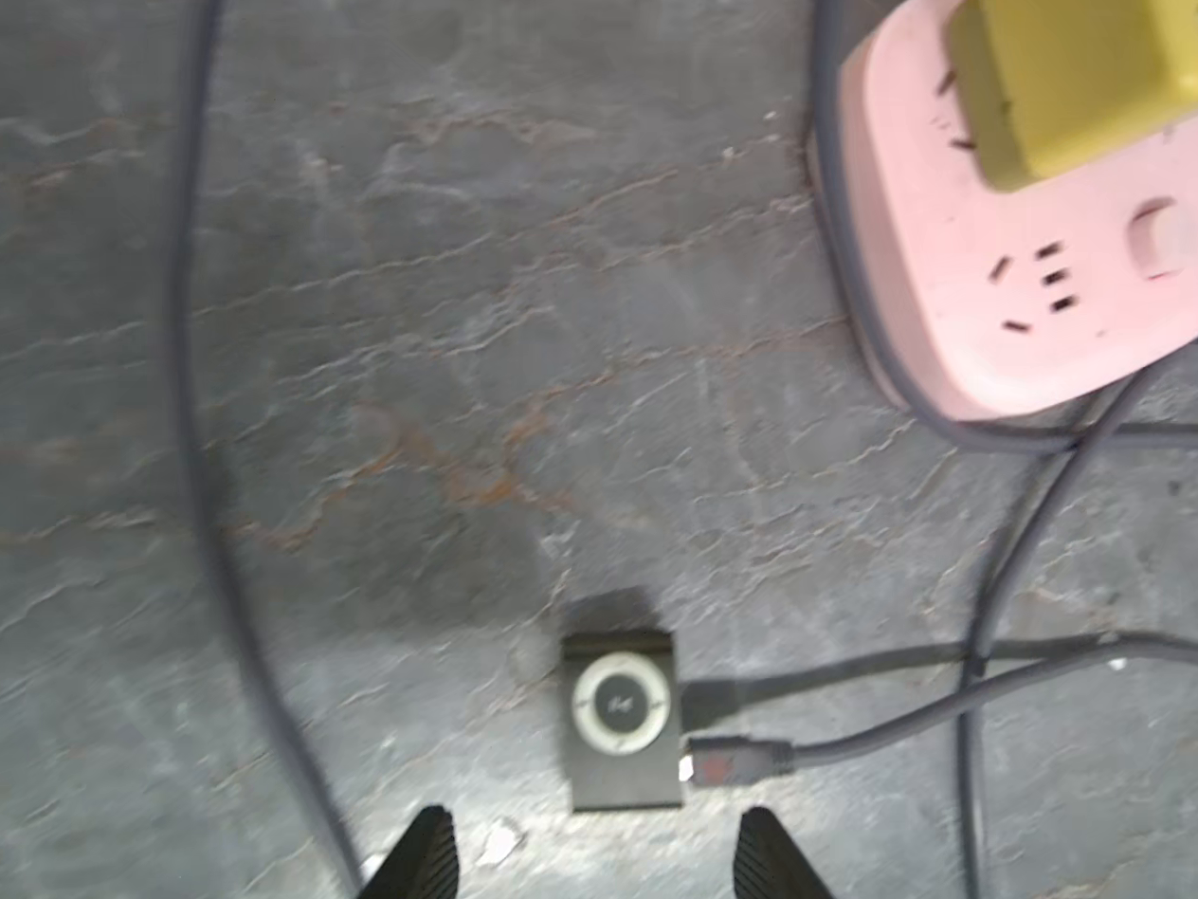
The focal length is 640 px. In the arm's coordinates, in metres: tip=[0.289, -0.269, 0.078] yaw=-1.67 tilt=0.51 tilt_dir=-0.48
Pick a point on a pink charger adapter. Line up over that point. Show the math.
Pink charger adapter: at (1042, 288)
Where the gripper would land: (532, 693)
Gap right in the image ~ 0.116 m
Gap up in the image ~ 0.093 m
Image right, in the arm's axes = (cos(yaw), sin(yaw)) = (cos(-1.67), sin(-1.67)) = (-0.099, -0.995)
Image up, in the arm's axes = (-sin(yaw), cos(yaw)) = (0.995, -0.099)
Move = gap right * image right + gap up * image up = 0.116 * (-0.099, -0.995) + 0.093 * (0.995, -0.099) = (0.081, -0.125) m
New position = tip + move = (0.289, -0.269) + (0.081, -0.125) = (0.370, -0.394) m
Length of the move = sqrt(0.081**2 + (-0.125)**2) = 0.149 m
Lined up before the move (within 0.02 m)? 0.149 >= 0.02, so no
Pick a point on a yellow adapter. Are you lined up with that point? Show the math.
Yellow adapter: at (1124, 20)
Where the gripper would land: (532, 693)
Gap right in the image ~ 0.094 m
Gap up in the image ~ 0.126 m
Image right, in the arm's axes = (cos(yaw), sin(yaw)) = (cos(-1.67), sin(-1.67)) = (-0.099, -0.995)
Image up, in the arm's axes = (-sin(yaw), cos(yaw)) = (0.995, -0.099)
Move = gap right * image right + gap up * image up = 0.094 * (-0.099, -0.995) + 0.126 * (0.995, -0.099) = (0.116, -0.106) m
New position = tip + move = (0.289, -0.269) + (0.116, -0.106) = (0.405, -0.375) m
Length of the move = sqrt(0.116**2 + (-0.106)**2) = 0.157 m
Lined up (within 0.02 m)? 0.157 >= 0.02, so no
